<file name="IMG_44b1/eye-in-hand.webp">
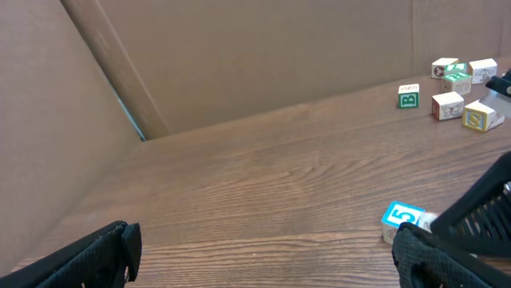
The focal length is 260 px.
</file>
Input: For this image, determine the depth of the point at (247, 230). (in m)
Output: 0.331 m.
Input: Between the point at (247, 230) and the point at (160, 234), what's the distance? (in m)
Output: 0.140 m.
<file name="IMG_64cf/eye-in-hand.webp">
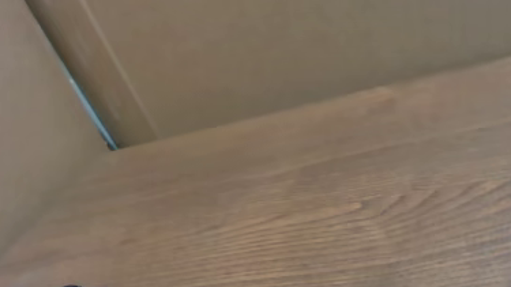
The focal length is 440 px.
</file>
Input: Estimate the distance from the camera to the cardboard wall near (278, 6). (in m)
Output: 0.615 m.
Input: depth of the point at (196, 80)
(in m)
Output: 0.731 m.
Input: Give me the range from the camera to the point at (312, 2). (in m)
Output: 0.594 m.
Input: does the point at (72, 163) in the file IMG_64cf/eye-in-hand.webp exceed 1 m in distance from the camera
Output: No.
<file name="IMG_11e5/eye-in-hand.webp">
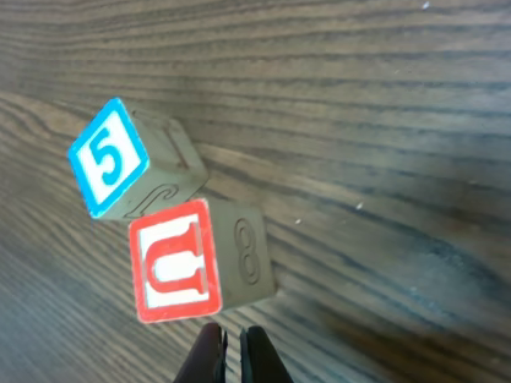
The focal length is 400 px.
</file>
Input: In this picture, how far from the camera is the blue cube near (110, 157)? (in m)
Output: 0.125 m.
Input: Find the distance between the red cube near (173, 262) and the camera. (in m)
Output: 0.108 m.
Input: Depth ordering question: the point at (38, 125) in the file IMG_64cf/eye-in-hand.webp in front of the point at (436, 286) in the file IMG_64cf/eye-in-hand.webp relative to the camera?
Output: No.
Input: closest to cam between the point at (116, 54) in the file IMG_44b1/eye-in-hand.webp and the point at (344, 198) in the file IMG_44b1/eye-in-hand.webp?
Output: The point at (344, 198) in the file IMG_44b1/eye-in-hand.webp.
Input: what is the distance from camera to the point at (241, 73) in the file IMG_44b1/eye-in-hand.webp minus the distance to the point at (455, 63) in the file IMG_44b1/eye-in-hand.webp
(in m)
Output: 0.165 m.
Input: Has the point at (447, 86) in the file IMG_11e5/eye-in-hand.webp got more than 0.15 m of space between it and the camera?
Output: No.
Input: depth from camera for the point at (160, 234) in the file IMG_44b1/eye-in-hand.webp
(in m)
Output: 0.381 m.
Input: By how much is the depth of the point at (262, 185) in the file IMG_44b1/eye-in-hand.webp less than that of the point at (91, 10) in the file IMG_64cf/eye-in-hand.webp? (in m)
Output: 0.331 m.
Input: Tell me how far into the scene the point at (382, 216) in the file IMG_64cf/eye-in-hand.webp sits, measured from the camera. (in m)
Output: 0.367 m.
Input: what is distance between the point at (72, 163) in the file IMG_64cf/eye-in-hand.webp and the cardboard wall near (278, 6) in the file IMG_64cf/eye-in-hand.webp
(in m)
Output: 0.436 m.
